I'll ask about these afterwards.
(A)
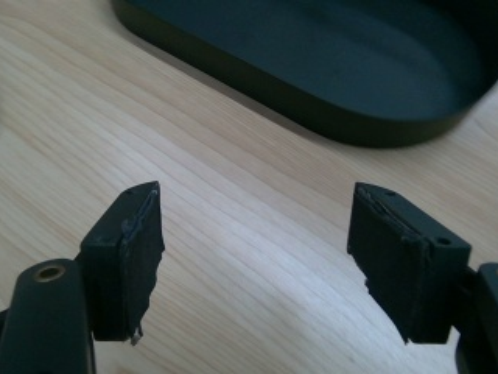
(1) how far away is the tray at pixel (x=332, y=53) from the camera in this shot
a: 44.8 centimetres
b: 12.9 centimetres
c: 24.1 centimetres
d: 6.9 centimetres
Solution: c: 24.1 centimetres
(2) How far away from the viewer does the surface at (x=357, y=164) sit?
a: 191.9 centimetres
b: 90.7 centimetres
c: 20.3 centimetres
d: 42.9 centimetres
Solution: c: 20.3 centimetres
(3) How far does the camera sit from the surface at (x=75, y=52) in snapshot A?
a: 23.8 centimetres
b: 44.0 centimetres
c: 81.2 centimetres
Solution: a: 23.8 centimetres
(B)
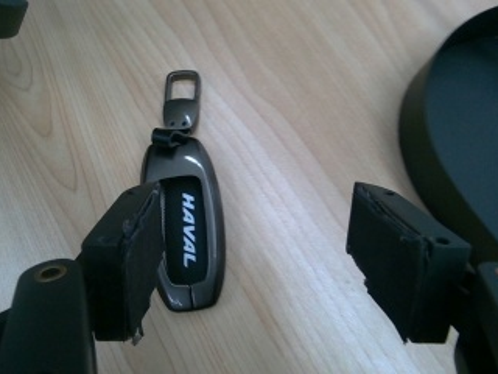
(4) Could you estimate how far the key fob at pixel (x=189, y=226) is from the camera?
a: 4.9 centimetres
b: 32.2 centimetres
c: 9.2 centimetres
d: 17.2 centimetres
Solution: d: 17.2 centimetres
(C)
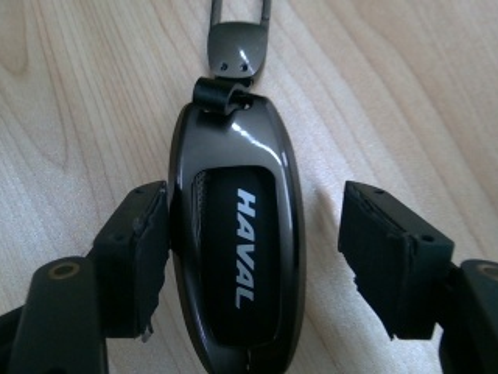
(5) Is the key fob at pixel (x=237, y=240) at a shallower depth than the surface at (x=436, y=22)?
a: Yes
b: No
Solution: a: Yes
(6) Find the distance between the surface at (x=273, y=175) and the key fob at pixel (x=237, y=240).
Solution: 2.5 centimetres
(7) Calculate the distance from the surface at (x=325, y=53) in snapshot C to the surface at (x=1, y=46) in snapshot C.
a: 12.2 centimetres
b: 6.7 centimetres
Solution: a: 12.2 centimetres
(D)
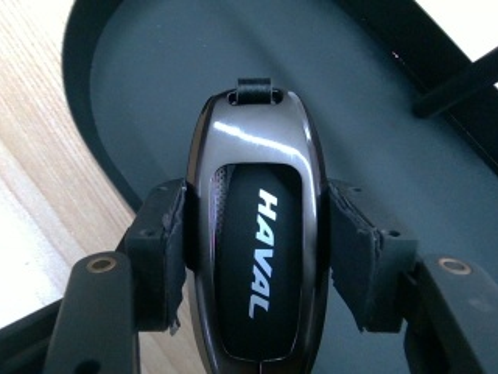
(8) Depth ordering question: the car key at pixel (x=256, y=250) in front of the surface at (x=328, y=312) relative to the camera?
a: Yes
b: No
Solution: a: Yes
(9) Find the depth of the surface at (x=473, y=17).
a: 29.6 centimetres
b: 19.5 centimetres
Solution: b: 19.5 centimetres
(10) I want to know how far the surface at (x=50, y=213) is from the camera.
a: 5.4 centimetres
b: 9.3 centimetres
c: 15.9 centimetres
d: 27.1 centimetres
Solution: c: 15.9 centimetres
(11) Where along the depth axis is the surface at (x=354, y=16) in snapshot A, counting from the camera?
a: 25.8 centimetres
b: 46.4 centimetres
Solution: a: 25.8 centimetres
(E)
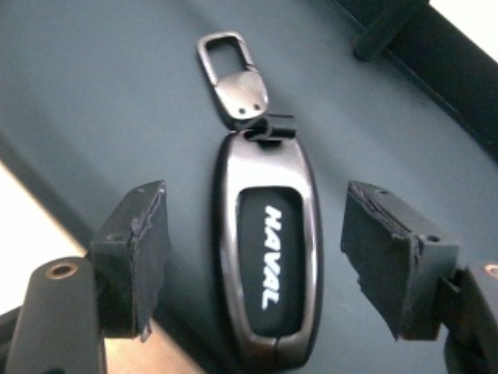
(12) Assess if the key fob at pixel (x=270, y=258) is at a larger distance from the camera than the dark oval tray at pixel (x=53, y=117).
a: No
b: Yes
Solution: a: No
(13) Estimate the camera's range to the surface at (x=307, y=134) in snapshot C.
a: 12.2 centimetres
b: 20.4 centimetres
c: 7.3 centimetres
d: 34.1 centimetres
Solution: a: 12.2 centimetres
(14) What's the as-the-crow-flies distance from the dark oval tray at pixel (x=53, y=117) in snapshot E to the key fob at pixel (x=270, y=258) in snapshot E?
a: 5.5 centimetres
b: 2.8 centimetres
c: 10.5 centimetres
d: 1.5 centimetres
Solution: c: 10.5 centimetres
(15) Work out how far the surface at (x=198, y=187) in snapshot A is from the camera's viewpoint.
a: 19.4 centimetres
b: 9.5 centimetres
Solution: a: 19.4 centimetres
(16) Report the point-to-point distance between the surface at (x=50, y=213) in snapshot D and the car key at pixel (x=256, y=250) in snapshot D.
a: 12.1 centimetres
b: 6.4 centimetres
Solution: a: 12.1 centimetres
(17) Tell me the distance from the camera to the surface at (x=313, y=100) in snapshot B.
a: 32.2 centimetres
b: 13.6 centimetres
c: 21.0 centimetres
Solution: c: 21.0 centimetres
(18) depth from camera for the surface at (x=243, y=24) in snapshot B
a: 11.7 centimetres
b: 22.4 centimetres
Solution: b: 22.4 centimetres
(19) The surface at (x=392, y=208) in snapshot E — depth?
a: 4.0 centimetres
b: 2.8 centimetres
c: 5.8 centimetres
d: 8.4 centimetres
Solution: d: 8.4 centimetres
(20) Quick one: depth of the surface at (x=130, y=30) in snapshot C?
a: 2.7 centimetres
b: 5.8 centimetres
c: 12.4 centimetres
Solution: c: 12.4 centimetres
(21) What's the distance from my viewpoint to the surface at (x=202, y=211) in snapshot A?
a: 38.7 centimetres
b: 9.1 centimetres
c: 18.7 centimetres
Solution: c: 18.7 centimetres
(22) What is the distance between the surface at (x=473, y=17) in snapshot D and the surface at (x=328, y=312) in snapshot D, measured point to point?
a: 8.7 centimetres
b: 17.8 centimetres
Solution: b: 17.8 centimetres
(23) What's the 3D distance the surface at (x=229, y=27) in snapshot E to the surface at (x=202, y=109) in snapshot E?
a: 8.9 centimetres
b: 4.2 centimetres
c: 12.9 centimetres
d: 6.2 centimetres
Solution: b: 4.2 centimetres
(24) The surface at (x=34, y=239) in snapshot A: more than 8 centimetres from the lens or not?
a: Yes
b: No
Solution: a: Yes
